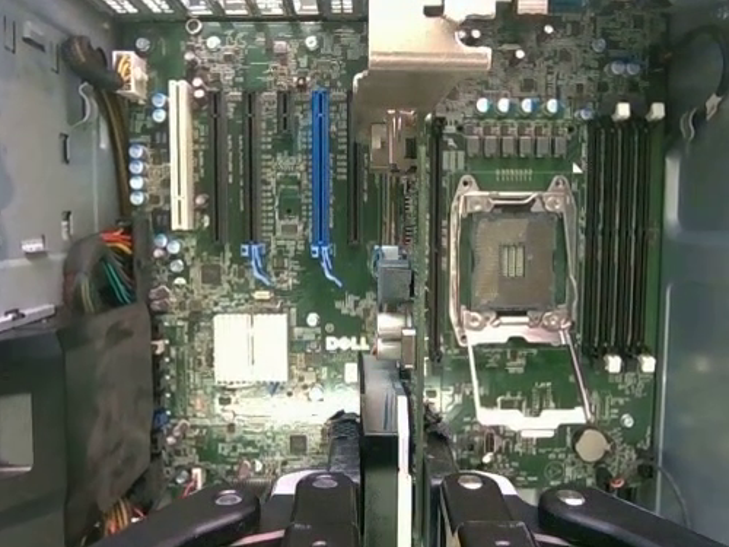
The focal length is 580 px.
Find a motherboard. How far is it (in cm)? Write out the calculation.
Position in the image: (266, 199)
Opposite edges: (154, 263), (658, 235)
Apparent size = √((658 - 154)² + (263 - 235)²) = 505 px
Real size ≈ 30.4 cm
Depth = focal length × real size / apparent size = 580 × 30.4 / 505 = 34.9 cm
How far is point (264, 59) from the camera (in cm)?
33.9
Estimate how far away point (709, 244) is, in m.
0.30
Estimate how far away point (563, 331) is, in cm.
34.4
